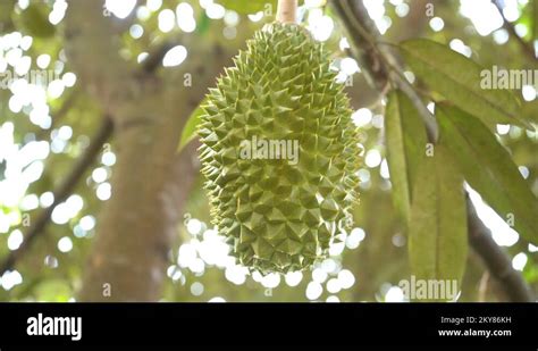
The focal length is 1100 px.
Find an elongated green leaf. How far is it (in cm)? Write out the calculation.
Location: (438, 219)
Endpoints: (437, 278), (438, 144)
Size in pixels = sqrt((438 - 437)**2 + (278 - 144)**2) = 134 px
Physical size ~ 13.7 cm
Depth = focal length * physical size / size in pixels = 1100 * 13.7 / 134 = 112.5 cm
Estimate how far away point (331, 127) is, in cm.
103.0
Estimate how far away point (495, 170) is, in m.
1.122
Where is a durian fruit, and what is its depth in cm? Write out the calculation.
Location: (280, 186)
Endpoints: (278, 23), (280, 270)
Size in pixels = sqrt((280 - 278)**2 + (270 - 23)**2) = 247 px
Physical size ~ 23.2 cm
Depth = focal length * physical size / size in pixels = 1100 * 23.2 / 247 = 103.3 cm
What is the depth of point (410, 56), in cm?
115.7
